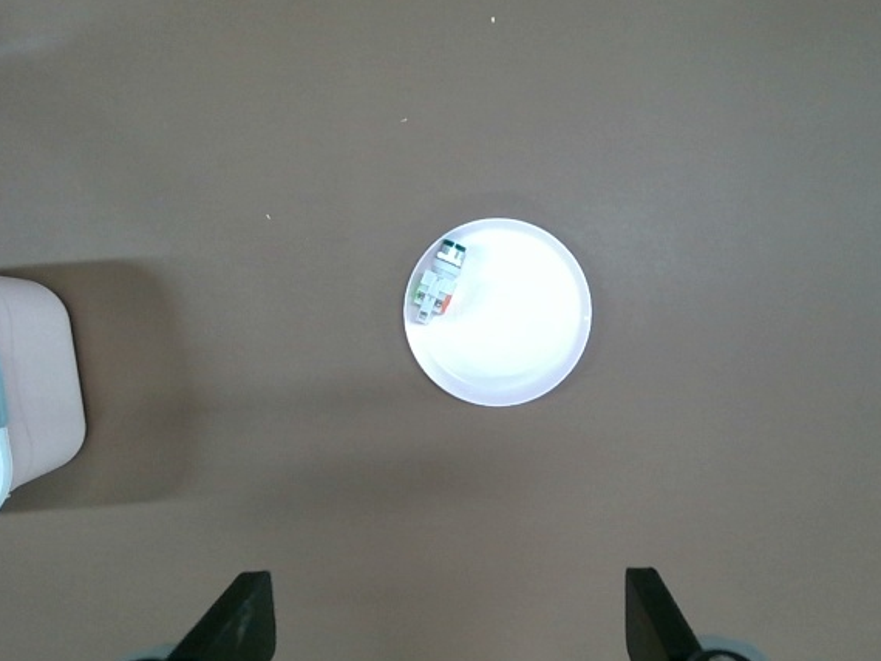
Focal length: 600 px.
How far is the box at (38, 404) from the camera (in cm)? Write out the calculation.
Physical size ≈ 18.7 cm
Edges: (38, 284), (38, 476)
Size in the image = 476 − 284 = 192 px
Distance from the camera = focal length × physical size / size in the image = 600 × 18.7 / 192 = 58.4 cm
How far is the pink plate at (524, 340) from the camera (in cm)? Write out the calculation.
Physical size ≈ 18.8 cm
Edges: (497, 218), (497, 406)
Size in the image = 406 − 218 = 188 px
Distance from the camera = focal length × physical size / size in the image = 600 × 18.8 / 188 = 60.0 cm
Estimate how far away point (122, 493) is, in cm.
64.3
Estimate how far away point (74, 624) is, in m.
0.661
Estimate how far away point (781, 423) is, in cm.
61.2
